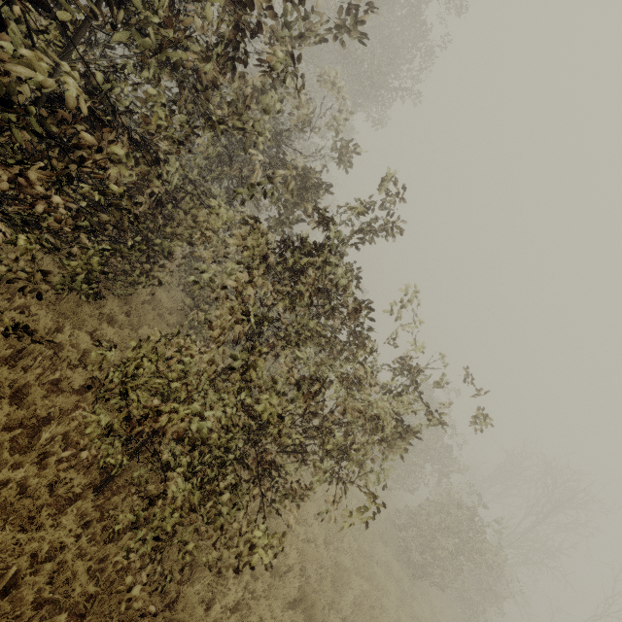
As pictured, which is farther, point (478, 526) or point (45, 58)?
point (478, 526)

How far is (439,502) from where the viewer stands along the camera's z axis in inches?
634

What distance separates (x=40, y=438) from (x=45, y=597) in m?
1.97

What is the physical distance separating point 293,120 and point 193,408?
16.7ft

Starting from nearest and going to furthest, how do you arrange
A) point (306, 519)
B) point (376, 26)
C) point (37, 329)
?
point (37, 329) → point (306, 519) → point (376, 26)

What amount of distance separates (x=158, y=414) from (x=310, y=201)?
4432 mm

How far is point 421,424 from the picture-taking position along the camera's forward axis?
5.27 metres

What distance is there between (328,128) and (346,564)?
12.1 m

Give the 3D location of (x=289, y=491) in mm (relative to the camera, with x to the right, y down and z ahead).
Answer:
(-327, 2692, 4645)

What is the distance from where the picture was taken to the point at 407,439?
215 inches

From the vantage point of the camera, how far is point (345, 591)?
27.5ft

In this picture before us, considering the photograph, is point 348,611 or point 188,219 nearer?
point 188,219

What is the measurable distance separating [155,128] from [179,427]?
3.39 meters

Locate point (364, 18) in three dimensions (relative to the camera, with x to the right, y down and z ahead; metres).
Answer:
(0.63, -3.40, 3.62)

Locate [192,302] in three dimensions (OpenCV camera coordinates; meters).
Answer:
(-3.55, -0.25, 9.34)

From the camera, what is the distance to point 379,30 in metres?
13.4

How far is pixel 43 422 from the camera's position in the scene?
16.2 ft

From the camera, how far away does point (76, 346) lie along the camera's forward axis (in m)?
6.12

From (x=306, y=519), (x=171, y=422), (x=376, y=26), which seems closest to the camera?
(x=171, y=422)

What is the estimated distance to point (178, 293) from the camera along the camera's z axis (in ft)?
36.8

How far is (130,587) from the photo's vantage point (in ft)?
10.8

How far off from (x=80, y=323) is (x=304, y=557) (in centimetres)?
783

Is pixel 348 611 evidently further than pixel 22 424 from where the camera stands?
Yes
